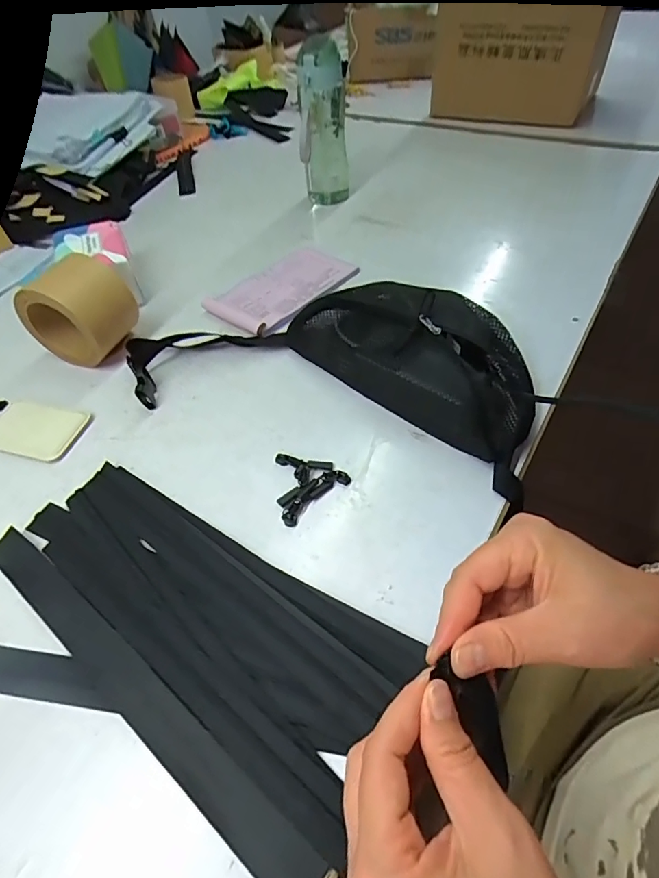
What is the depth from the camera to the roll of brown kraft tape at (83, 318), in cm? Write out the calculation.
Opposite edges: (40, 274), (114, 349)
Actual size across the view ~ 12.4 cm
Size in the image = sqrt((114 - 40)**2 + (349 - 274)**2) = 105 px
Focal length ~ 470 px
Distance = focal length * actual size / size in the image = 470 * 12.4 / 105 = 55.5 cm
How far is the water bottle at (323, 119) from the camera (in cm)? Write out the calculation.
Opposite edges: (319, 33), (325, 206)
Actual size across the view ~ 27.0 cm
Size in the image = sqrt((325 - 319)**2 + (206 - 33)**2) = 173 px
Distance = focal length * actual size / size in the image = 470 * 27.0 / 173 = 73.4 cm
